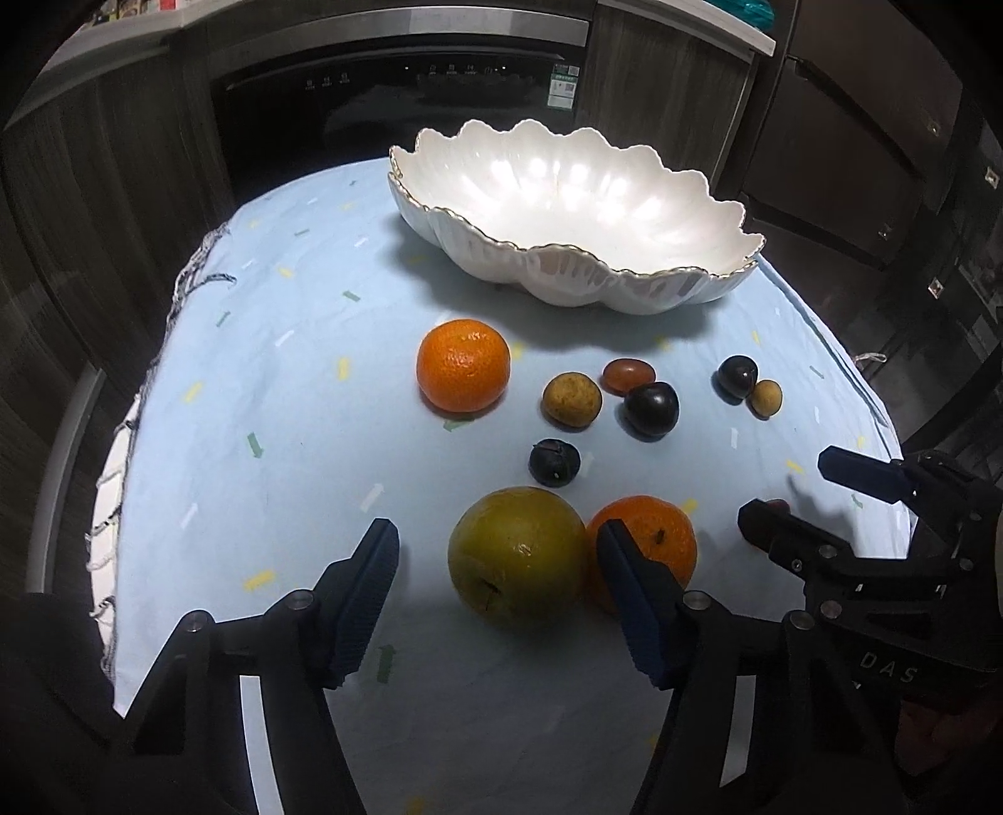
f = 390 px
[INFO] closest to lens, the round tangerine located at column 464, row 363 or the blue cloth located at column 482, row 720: the blue cloth
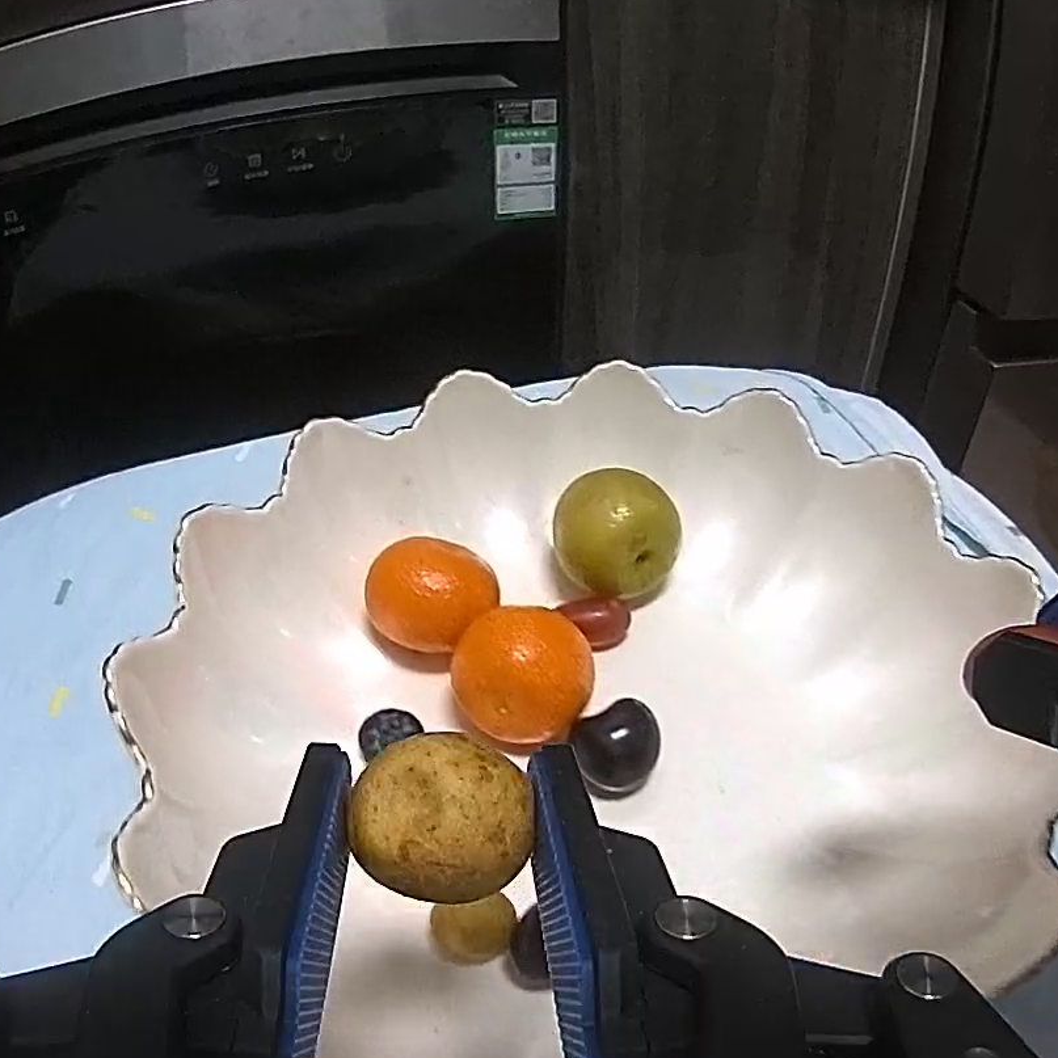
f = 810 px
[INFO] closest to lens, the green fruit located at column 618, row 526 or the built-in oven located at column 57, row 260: the green fruit
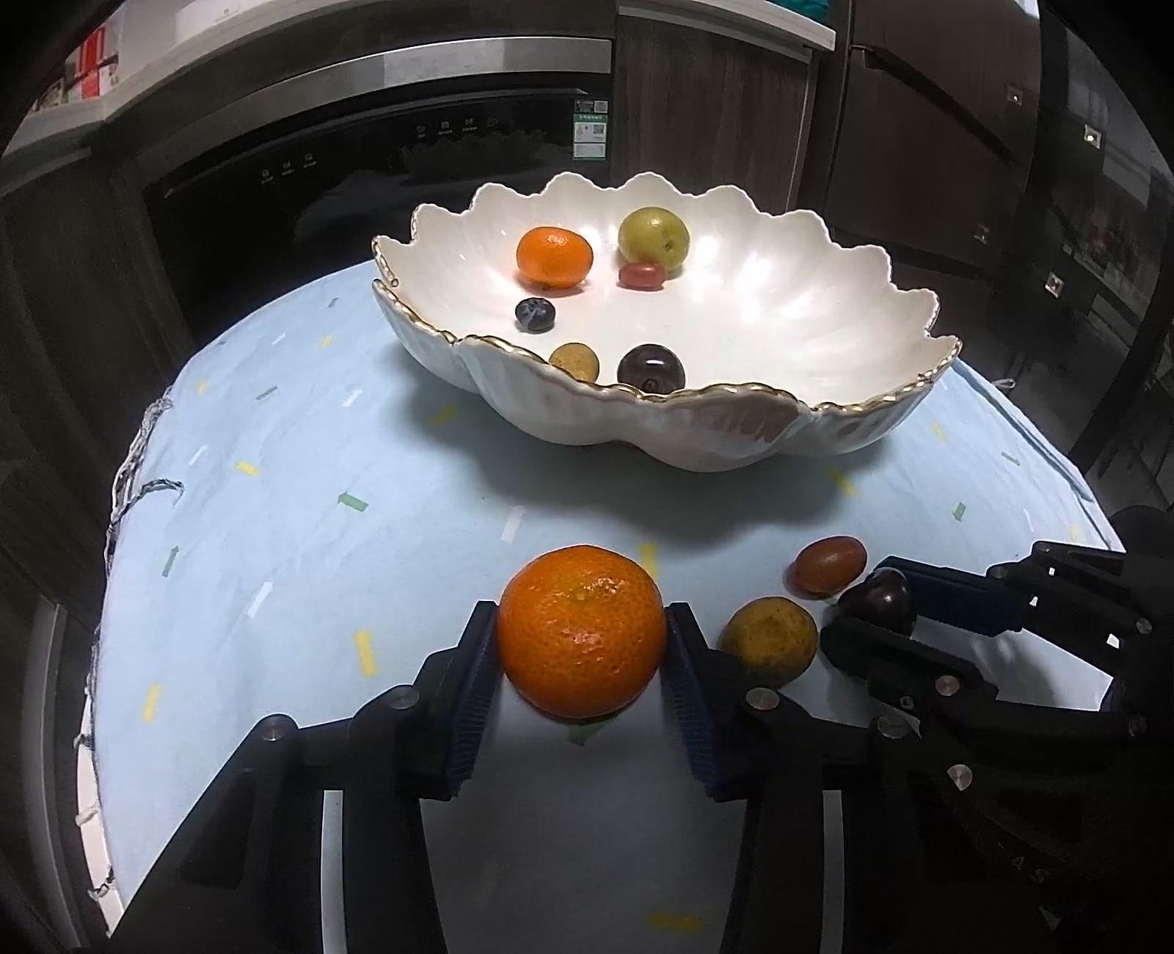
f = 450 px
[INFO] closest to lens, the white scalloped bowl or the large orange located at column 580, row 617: the large orange
